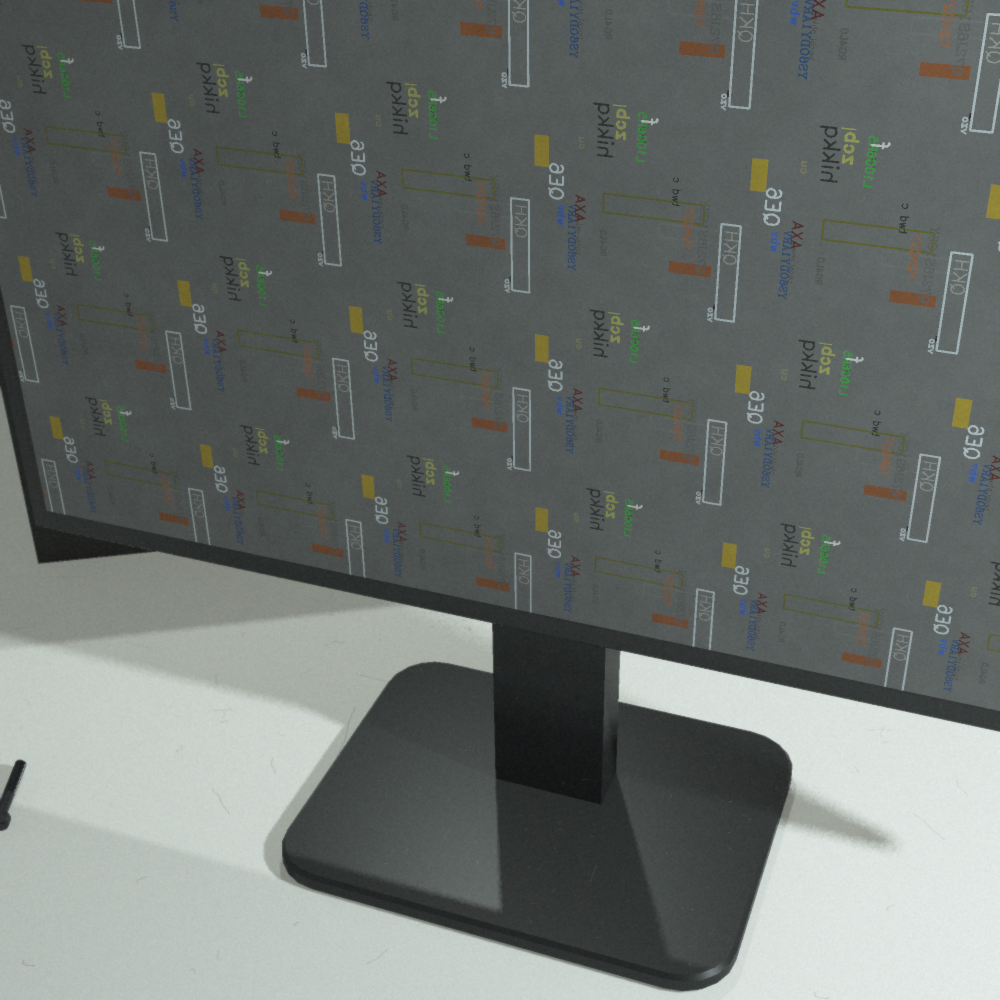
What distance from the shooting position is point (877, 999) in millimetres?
655

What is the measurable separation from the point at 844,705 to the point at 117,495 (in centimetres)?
39.4

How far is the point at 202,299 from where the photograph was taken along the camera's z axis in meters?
0.660

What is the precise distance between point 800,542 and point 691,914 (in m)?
0.185

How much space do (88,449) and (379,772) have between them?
21.3 cm

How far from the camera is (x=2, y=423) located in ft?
3.594

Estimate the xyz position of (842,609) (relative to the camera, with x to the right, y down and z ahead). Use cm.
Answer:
(14.0, 4.5, 62.5)

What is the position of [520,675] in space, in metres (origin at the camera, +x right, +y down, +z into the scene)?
(0.010, 0.083, 0.720)

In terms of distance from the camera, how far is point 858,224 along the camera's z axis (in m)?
0.540

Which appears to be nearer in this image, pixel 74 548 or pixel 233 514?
pixel 233 514

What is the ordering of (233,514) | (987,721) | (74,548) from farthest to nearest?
(74,548) > (233,514) > (987,721)

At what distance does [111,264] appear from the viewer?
2.192ft

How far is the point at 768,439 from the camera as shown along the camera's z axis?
597 millimetres

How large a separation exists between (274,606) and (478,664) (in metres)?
0.134

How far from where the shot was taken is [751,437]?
0.599m

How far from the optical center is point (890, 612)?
24.31 inches

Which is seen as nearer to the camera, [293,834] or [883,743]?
[293,834]
